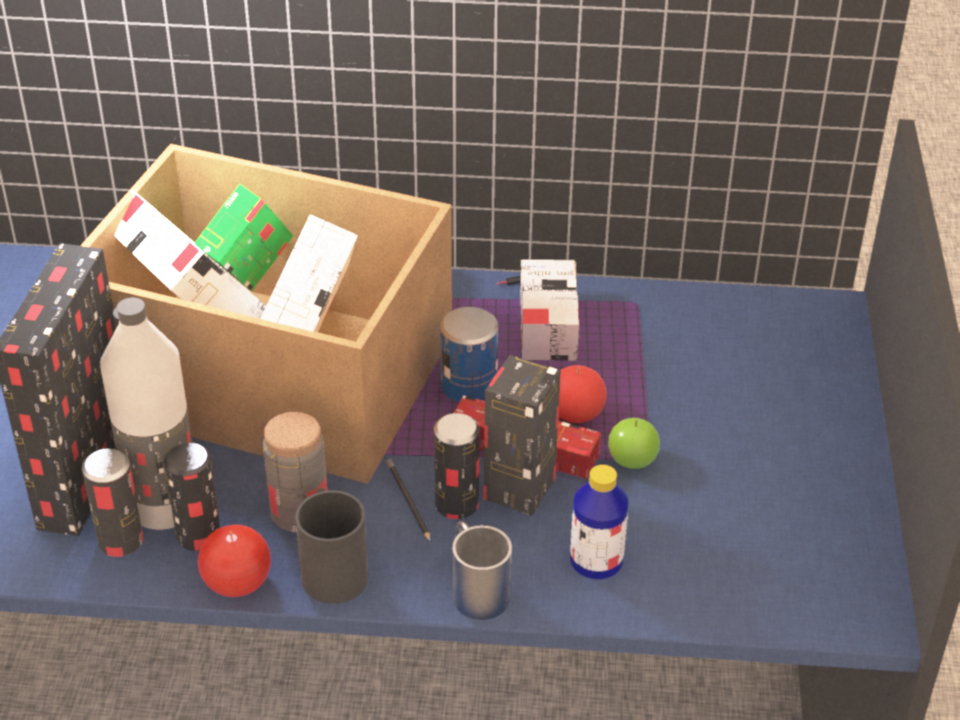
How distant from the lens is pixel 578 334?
2274mm

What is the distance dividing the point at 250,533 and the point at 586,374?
0.484 m

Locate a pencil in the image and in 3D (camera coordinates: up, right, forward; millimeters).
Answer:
(408, 498), at (-169, -87, 2030)

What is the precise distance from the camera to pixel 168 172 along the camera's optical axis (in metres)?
2.213

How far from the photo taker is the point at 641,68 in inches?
92.48

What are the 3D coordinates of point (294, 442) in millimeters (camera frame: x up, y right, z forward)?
(-95, -213, 1910)

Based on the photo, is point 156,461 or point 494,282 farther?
point 494,282

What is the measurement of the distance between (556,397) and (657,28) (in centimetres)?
62.9

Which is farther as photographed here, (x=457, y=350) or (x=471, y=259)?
(x=471, y=259)

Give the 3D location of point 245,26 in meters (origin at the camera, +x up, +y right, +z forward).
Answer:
(0.472, -0.332, 2.355)

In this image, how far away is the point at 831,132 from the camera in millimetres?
2394

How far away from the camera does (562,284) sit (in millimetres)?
2252

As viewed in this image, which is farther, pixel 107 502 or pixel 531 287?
pixel 531 287

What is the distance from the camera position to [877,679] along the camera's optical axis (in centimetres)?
210.3

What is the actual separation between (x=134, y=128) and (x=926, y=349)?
1.222 metres

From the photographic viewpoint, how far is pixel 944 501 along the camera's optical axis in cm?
179.1

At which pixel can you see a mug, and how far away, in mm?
[336, 558], 1863 mm

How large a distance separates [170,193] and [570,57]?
591mm

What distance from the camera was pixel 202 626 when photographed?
2.847 metres
